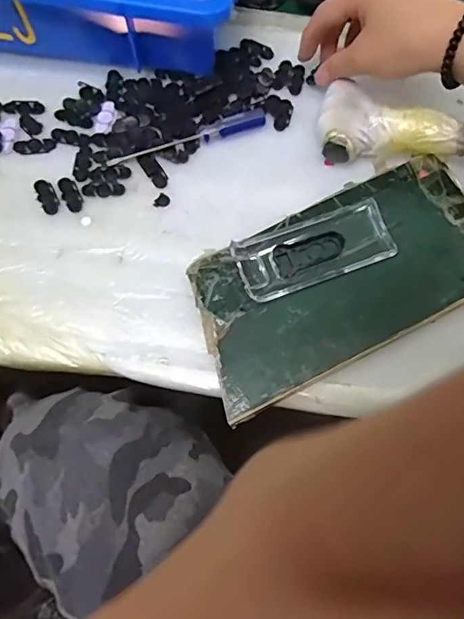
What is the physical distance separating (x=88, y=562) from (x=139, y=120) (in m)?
0.32

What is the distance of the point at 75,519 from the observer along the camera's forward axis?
0.30m

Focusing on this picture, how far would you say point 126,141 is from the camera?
14.85 inches

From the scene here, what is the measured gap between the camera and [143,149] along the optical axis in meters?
0.37

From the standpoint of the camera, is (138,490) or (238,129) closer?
(138,490)

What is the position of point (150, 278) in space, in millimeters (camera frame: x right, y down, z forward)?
(-56, -21, 342)

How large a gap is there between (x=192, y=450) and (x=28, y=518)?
11.4cm

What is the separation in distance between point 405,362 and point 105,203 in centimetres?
24.5

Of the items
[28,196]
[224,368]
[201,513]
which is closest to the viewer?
[224,368]

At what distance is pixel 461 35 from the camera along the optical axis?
0.897 ft

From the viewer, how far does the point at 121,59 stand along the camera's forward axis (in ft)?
1.34

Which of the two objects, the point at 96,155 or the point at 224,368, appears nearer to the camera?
the point at 224,368

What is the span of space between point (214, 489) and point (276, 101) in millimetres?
309

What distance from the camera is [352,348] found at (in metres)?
0.29

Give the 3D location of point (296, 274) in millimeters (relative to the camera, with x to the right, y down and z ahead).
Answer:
(44, -23, 313)

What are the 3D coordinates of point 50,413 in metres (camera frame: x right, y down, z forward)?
(-0.122, 0.071, 0.333)

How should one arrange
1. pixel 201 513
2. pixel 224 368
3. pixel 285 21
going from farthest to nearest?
pixel 285 21, pixel 201 513, pixel 224 368

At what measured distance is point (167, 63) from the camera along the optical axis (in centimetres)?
39.6

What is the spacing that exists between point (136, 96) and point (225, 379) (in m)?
0.25

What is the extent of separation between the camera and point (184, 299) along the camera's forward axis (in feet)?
1.10

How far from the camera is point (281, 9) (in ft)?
1.47

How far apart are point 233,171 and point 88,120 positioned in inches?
4.76
